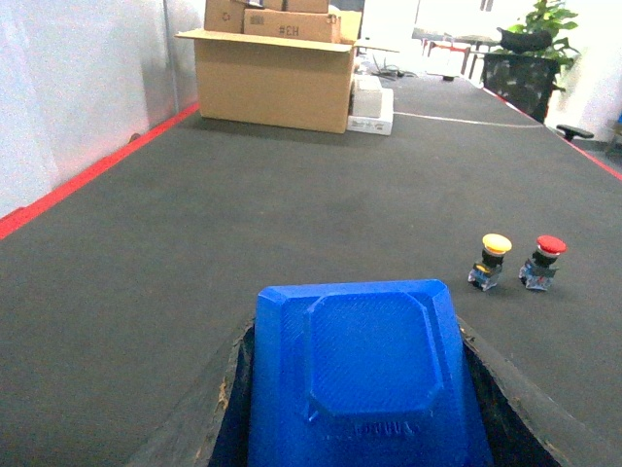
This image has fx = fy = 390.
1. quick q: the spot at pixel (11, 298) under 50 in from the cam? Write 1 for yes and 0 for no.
1
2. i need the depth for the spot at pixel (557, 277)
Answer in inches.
25
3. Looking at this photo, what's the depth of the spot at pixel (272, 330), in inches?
3
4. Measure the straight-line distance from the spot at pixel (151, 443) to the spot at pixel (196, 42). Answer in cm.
125
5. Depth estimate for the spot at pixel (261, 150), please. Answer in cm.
104
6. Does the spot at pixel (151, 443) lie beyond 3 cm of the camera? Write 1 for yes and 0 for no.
1
